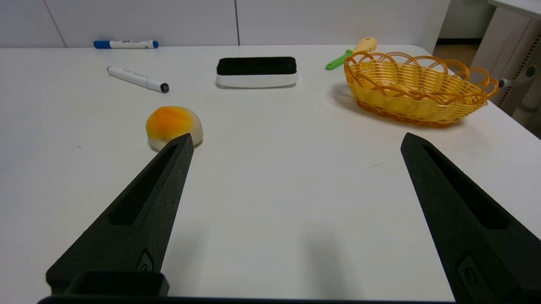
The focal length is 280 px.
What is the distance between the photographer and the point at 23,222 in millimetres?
243

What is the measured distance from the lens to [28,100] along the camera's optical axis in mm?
440

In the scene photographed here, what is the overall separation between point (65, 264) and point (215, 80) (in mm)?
435

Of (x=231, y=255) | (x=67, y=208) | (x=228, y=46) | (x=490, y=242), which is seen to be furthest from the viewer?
(x=228, y=46)

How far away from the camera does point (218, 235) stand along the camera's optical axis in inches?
9.02

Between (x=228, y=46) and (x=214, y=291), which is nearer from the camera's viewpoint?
(x=214, y=291)

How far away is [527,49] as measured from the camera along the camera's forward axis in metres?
1.091

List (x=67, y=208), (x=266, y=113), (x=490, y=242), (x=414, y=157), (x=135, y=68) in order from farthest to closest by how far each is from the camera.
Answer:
1. (x=135, y=68)
2. (x=266, y=113)
3. (x=67, y=208)
4. (x=414, y=157)
5. (x=490, y=242)

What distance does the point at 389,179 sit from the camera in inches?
10.99

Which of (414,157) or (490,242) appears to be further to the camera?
(414,157)

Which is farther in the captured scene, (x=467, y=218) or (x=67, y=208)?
(x=67, y=208)

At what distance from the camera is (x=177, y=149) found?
0.106 m

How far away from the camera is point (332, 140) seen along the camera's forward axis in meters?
0.332

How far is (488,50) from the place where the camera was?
1.292 m

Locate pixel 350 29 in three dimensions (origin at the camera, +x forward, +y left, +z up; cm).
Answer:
(58.9, -16.8, 26.8)

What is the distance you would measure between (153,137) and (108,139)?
0.086 meters

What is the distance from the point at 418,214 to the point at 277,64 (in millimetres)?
310

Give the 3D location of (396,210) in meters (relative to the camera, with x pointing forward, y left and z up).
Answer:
(0.247, -0.112, -0.051)

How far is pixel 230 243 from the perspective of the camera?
223 millimetres

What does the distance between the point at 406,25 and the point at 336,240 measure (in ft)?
1.807

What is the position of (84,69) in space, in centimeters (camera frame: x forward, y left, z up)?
(52.8, 36.6, 16.3)

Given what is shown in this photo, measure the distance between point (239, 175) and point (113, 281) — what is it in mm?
231

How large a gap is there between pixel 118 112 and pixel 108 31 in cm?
33.7
